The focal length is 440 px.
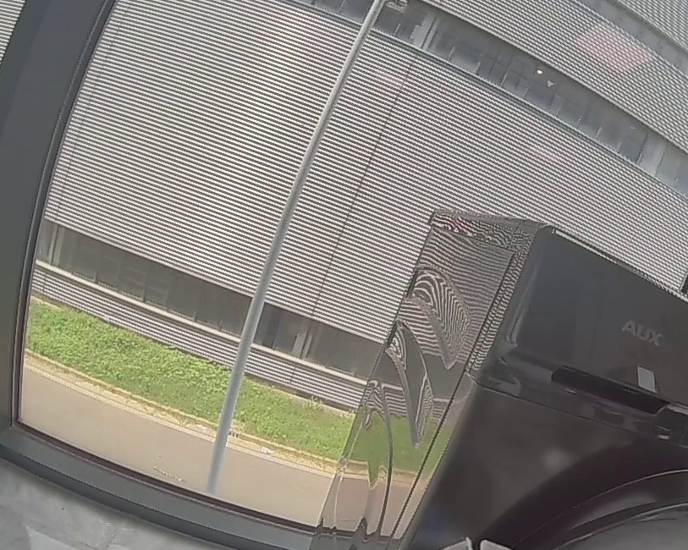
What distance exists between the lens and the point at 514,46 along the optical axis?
81.2 centimetres

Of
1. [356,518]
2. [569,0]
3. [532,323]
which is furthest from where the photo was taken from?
[569,0]

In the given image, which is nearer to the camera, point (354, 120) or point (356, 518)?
point (356, 518)

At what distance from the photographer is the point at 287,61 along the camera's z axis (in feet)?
2.782

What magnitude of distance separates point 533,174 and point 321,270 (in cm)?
47.4

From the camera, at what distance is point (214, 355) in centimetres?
93.3

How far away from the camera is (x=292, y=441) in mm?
952

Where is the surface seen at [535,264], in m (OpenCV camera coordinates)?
(0.131, -0.009, 0.287)

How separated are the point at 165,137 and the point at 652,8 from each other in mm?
1095

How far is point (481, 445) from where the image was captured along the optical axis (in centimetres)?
30.9

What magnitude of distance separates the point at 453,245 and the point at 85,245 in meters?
0.797

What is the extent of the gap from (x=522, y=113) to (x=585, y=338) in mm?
690

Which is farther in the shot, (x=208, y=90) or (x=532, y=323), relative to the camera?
(x=208, y=90)

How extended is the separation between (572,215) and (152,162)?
87.0 centimetres

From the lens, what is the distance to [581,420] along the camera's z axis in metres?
0.303

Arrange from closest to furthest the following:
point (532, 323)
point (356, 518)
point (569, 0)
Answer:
point (532, 323)
point (356, 518)
point (569, 0)

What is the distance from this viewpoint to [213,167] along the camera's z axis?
34.61 inches

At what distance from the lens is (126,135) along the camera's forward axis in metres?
0.879

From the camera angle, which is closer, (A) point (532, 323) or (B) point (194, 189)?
(A) point (532, 323)

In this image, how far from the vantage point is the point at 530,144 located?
0.836m

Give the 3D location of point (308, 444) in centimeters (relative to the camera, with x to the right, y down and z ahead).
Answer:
(-9.0, 37.2, 95.2)

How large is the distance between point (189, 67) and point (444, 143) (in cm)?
53.3

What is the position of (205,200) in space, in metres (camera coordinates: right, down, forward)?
(-0.277, -0.148, 0.889)
